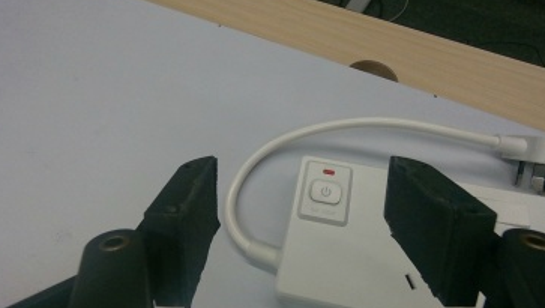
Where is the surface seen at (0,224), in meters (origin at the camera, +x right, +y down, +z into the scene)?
(-0.184, 0.048, 0.219)

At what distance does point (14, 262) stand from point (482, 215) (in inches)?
10.11

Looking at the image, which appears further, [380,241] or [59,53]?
[59,53]

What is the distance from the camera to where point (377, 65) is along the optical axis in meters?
0.315

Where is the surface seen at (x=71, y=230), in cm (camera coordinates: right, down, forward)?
(-13.4, 5.1, 21.5)

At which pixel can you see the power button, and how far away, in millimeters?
[325,193], 195 millimeters

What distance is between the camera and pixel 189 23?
0.315m

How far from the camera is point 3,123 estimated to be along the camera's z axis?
0.854ft

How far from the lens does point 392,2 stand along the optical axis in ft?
4.358

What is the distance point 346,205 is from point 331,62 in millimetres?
145

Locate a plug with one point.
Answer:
(536, 161)

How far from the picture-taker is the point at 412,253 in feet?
0.284

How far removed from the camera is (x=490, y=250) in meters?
0.069

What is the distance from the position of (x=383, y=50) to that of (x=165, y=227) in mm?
312

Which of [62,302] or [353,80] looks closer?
[62,302]

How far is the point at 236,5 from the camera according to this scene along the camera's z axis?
364mm

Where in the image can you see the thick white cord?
[242, 173]

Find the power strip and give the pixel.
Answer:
(361, 269)

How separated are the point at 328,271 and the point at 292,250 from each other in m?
0.022

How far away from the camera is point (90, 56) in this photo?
0.295 metres

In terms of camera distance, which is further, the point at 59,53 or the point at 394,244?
the point at 59,53
